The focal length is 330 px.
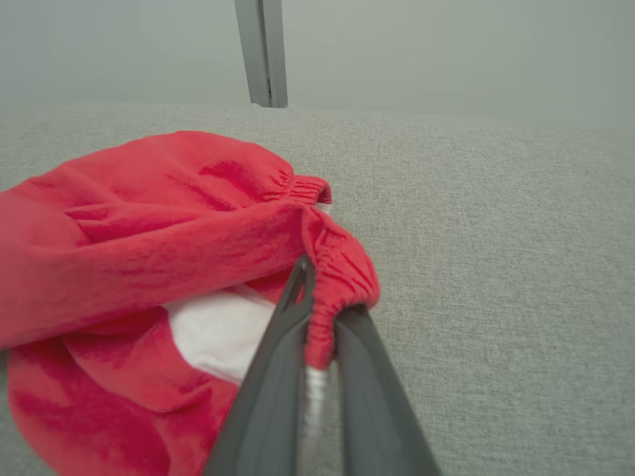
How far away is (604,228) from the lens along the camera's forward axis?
0.214 meters

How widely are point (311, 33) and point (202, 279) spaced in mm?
560

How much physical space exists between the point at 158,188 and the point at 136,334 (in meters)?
0.077

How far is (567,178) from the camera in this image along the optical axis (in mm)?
254

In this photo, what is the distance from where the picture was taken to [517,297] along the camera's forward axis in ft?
0.574

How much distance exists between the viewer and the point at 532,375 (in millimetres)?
147

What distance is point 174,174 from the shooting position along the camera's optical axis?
0.177 meters

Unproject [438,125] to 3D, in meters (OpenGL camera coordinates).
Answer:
(0.116, 0.108, -0.312)

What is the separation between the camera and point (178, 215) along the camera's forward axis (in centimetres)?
14.3

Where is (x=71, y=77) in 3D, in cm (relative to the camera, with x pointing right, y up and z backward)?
(-50.3, 32.9, -63.5)

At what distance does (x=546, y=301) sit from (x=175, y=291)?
0.183m

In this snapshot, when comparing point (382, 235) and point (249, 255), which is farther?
point (382, 235)

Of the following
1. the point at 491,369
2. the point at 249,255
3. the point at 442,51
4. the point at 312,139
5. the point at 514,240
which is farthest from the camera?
the point at 442,51

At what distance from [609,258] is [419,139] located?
162 mm

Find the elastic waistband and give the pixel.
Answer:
(339, 285)

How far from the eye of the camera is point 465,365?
0.150m

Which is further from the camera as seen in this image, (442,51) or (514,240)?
(442,51)

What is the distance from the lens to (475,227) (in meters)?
0.211
